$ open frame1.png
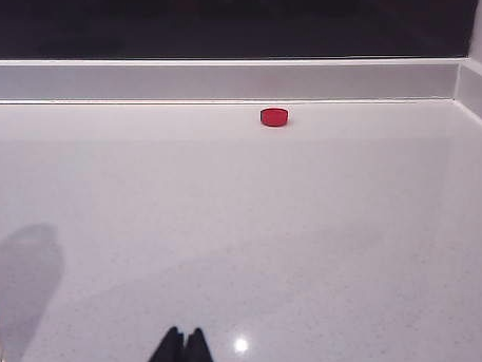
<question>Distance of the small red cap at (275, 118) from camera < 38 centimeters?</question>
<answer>no</answer>
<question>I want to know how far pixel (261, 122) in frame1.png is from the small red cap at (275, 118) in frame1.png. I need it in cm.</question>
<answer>1.7 centimeters</answer>
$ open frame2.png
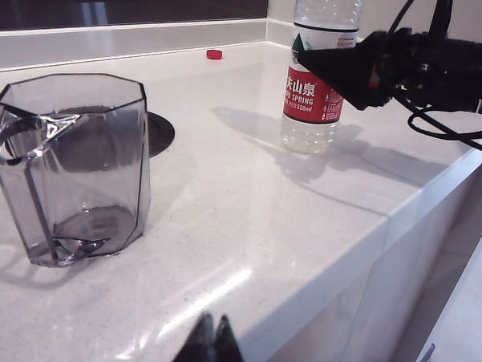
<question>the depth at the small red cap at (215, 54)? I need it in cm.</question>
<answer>74.7 centimeters</answer>
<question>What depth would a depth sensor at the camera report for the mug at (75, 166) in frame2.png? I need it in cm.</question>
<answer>19.2 centimeters</answer>
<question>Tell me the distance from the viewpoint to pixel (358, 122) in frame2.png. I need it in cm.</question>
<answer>49.1 centimeters</answer>
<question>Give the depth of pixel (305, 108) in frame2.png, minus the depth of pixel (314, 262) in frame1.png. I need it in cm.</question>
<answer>5.1 centimeters</answer>
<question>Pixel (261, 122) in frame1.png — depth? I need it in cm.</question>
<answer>57.6 centimeters</answer>
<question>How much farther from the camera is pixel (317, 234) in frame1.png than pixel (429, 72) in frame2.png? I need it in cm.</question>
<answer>5.5 centimeters</answer>
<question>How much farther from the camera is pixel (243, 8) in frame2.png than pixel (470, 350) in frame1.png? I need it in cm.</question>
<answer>66.2 centimeters</answer>
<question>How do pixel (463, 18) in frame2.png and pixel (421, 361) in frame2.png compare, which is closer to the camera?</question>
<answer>pixel (463, 18) in frame2.png</answer>
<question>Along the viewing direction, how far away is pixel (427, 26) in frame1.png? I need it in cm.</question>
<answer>64.1 centimeters</answer>
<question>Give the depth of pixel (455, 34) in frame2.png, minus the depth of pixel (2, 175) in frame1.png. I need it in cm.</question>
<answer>18.6 centimeters</answer>
